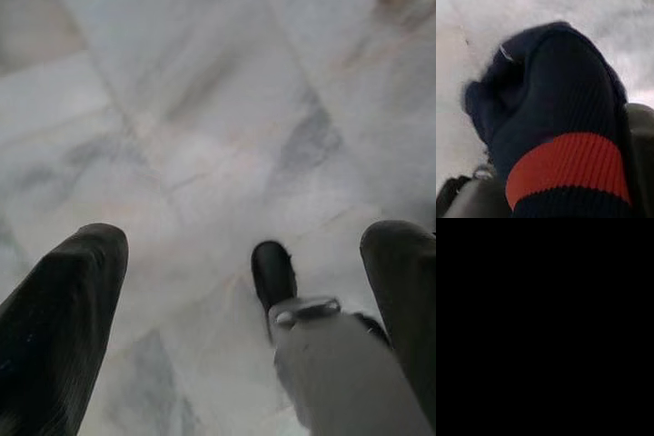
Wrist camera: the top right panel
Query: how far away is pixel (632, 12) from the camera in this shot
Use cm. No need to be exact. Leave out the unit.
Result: 62
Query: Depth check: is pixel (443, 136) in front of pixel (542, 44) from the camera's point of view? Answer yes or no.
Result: No.
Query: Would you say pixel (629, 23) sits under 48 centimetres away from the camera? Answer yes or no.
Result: No.
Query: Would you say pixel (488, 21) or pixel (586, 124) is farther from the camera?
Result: pixel (488, 21)
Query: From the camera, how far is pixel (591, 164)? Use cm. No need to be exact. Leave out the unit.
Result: 6
